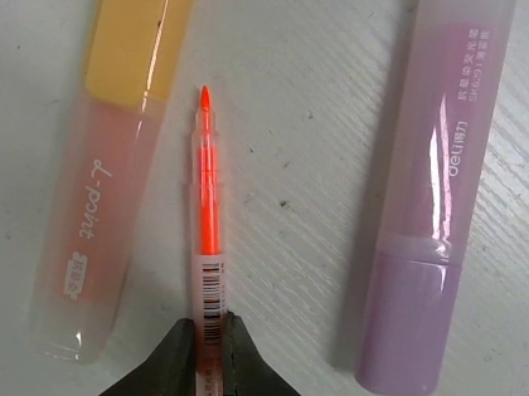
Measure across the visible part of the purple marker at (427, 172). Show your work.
Real size ≈ 2.3 cm
Edge pixels: (392, 166), (478, 182)
Size in the image = √((478 - 392)² + (182 - 166)²) = 87 px
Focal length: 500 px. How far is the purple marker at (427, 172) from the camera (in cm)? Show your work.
Depth = focal length × real size / size in the image = 500 × 2.3 / 87 = 13.2 cm
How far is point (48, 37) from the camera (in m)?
0.133
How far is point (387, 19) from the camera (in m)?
0.132
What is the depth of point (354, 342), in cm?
15.2
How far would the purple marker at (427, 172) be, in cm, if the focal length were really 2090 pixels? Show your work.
Depth = focal length × real size / size in the image = 2090 × 2.3 / 87 = 55.3 cm
